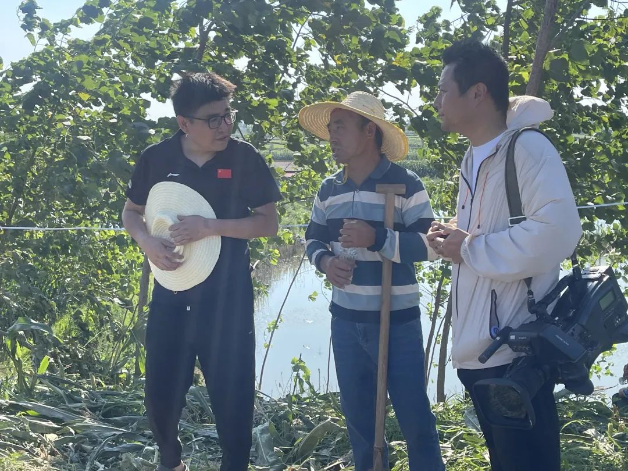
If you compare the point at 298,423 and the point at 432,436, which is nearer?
the point at 432,436

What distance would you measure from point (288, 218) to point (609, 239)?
373cm

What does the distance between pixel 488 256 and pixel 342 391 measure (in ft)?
3.30

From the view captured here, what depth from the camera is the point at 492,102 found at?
6.72 ft

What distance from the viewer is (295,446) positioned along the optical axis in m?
3.33

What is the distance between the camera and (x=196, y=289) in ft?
8.70

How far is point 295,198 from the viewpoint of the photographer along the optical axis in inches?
204

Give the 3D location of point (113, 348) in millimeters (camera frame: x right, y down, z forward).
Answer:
(-1448, 818, 4984)

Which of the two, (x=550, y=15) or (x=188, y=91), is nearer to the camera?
(x=188, y=91)

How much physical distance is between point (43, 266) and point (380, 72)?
3542mm

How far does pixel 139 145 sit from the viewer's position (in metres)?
4.32

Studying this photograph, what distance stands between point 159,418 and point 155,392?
12cm

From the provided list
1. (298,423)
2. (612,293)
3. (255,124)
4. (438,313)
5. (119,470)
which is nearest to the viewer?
(612,293)

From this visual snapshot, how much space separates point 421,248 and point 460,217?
0.38 meters

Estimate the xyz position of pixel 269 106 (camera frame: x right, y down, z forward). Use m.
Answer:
(-0.28, -0.82, 4.39)

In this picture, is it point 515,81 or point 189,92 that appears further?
point 515,81

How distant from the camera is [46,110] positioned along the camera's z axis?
488 centimetres

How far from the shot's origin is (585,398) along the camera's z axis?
3.81m

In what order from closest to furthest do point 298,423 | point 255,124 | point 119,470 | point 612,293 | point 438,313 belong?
point 612,293
point 119,470
point 298,423
point 255,124
point 438,313

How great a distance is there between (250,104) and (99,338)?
278cm

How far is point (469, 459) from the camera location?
3.06m

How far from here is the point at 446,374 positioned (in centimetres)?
693

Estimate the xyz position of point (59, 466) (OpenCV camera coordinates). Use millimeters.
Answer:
(-1165, 1055, 3156)
